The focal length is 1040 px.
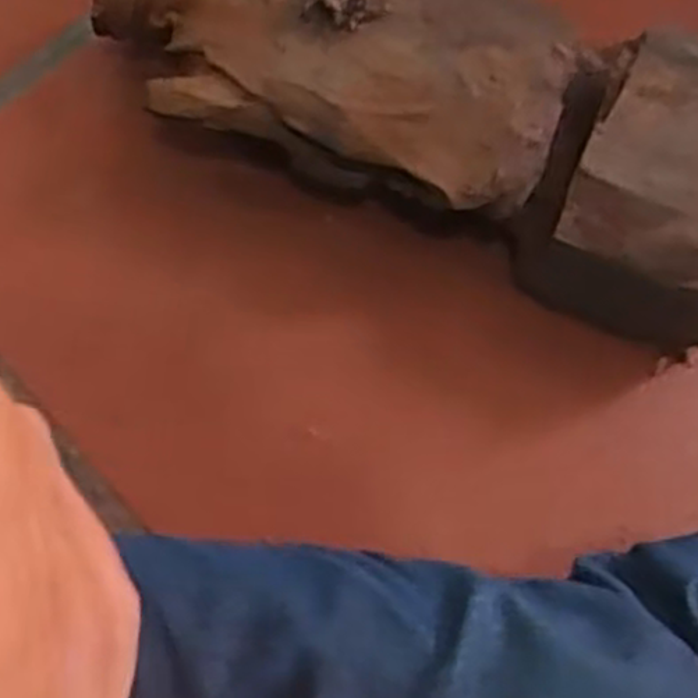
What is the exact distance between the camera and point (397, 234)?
0.58 metres

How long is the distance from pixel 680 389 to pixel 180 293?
273mm

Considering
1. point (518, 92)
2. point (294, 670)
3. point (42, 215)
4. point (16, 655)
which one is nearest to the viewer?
point (16, 655)

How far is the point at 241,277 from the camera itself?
1.880 feet

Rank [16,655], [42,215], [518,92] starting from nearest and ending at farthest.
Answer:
1. [16,655]
2. [518,92]
3. [42,215]

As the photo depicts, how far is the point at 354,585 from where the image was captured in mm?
345

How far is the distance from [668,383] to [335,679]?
0.31 meters

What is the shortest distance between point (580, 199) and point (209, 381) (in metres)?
0.21

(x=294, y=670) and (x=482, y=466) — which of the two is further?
(x=482, y=466)

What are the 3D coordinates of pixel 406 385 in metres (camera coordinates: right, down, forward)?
(0.030, 0.019, 0.559)

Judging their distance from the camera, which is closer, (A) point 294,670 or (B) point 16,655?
(B) point 16,655

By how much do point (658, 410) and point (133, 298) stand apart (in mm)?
287

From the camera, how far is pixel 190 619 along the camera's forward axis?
1.070 ft

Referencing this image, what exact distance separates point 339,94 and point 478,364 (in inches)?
6.33

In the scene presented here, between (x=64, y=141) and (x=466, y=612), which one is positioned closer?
(x=466, y=612)

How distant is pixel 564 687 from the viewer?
0.32 meters

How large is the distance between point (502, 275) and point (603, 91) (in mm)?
111

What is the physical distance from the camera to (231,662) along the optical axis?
12.65 inches

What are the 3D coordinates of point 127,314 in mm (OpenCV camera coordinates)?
(-122, -19, 560)

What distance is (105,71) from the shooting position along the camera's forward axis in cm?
60.4

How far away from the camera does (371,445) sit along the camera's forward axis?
0.55 meters

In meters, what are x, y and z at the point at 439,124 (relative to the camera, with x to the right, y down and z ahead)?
(0.044, -0.111, 0.514)

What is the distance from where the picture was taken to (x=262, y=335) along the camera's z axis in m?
0.57
